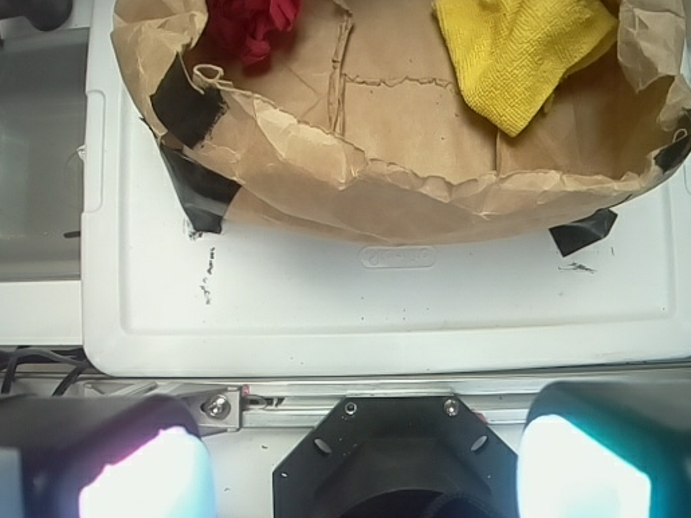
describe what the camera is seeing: A cut-down brown paper bag is taped onto a white plastic surface with a red and a yellow cloth inside, and dark gripper parts show along the bottom edge.
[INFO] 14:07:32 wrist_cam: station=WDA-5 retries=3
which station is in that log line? The station is WDA-5.
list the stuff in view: A brown paper bag, black tape, a yellow cloth, something red and crumpled, a white plastic lid, a metal rail, some cables and dark gripper parts.
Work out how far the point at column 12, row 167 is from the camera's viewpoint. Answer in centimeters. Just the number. 36.0
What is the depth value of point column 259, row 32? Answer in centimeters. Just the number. 26.9
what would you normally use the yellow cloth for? Wiping and cleaning surfaces
